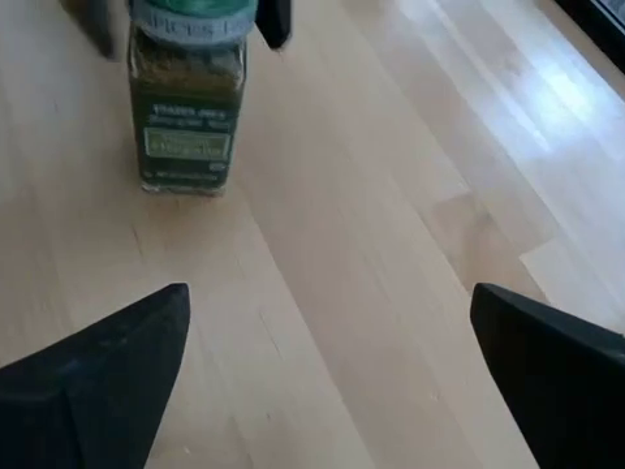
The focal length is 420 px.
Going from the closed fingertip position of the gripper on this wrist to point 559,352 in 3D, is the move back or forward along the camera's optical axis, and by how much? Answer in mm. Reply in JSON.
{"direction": "back", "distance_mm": 27}

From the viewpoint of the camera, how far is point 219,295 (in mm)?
197

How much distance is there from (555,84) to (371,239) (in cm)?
24.2

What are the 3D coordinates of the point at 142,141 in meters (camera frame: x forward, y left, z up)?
(0.173, 0.071, 0.039)

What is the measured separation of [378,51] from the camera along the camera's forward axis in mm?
311

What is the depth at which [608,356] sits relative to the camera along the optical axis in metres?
0.072

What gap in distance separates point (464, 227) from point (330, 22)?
0.178 meters

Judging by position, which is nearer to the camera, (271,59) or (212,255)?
(212,255)

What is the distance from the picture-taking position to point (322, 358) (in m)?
0.197

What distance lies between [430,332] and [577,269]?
11.9 centimetres

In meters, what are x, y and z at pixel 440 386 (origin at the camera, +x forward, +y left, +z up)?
(0.208, -0.062, -0.074)

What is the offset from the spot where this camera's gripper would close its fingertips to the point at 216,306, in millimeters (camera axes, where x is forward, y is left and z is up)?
(84, 49, -15)

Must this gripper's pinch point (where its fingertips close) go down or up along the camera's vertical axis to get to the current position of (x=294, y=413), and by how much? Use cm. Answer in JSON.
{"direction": "down", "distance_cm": 5.9}

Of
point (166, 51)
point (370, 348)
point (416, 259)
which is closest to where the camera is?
point (166, 51)

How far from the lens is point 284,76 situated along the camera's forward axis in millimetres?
273

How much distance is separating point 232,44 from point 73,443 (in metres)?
0.128

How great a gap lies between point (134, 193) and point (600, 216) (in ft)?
0.986

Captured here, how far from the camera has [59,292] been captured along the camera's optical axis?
176 mm

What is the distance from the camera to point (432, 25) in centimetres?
34.5

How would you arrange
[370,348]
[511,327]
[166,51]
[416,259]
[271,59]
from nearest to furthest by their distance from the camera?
[511,327]
[166,51]
[370,348]
[416,259]
[271,59]

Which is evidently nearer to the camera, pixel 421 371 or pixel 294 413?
pixel 294 413

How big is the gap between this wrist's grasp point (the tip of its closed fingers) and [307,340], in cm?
9.5

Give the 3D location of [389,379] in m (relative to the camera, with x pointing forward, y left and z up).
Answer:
(0.202, -0.037, -0.069)

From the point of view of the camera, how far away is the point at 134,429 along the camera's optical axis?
0.254 ft

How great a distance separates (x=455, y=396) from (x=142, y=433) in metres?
0.168

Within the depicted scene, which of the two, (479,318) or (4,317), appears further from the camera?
(4,317)

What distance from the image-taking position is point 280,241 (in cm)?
21.8
